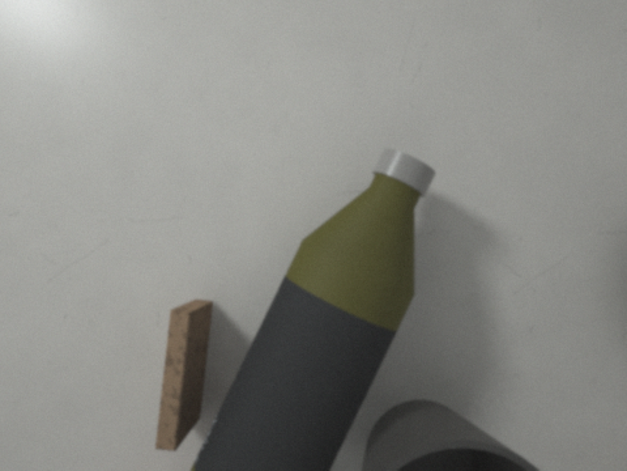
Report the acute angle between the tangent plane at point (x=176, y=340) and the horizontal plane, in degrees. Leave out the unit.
0

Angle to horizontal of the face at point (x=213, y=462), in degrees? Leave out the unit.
46

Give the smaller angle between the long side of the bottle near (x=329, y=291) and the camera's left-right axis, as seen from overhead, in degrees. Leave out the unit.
64

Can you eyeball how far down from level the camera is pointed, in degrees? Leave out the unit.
88

